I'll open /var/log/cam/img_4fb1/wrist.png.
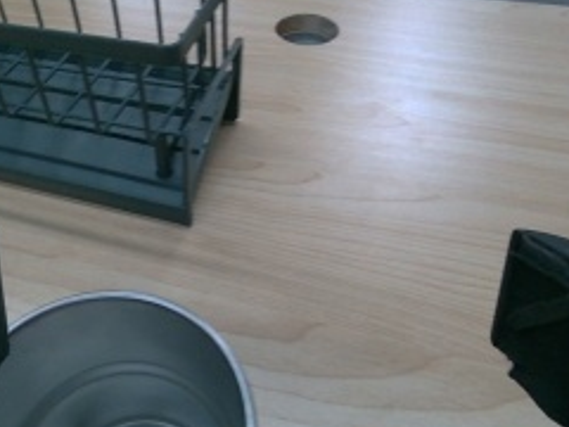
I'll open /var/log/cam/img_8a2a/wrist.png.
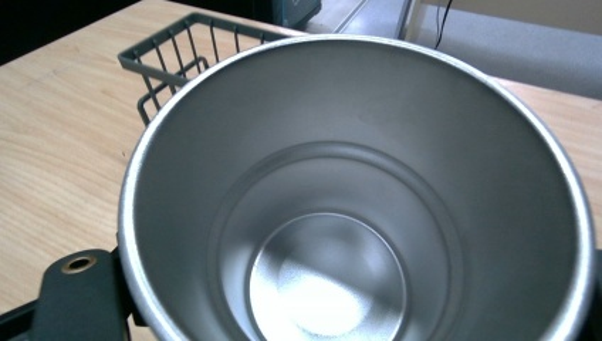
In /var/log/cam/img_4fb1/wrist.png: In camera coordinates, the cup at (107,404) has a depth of 0.180 m.
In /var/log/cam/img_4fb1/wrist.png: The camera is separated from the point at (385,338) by 0.237 m.
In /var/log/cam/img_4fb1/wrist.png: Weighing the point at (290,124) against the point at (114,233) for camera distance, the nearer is the point at (114,233).
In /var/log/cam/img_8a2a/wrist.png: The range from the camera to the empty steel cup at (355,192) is 0.107 m.
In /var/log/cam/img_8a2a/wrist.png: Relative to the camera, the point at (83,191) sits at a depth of 0.272 m.
